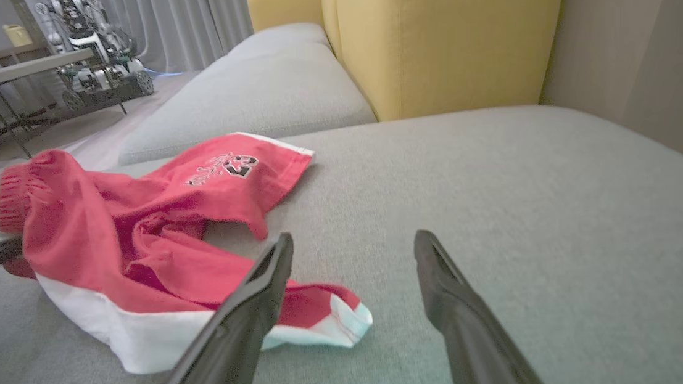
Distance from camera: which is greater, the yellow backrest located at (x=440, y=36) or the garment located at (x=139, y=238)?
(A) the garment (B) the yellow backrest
(B)
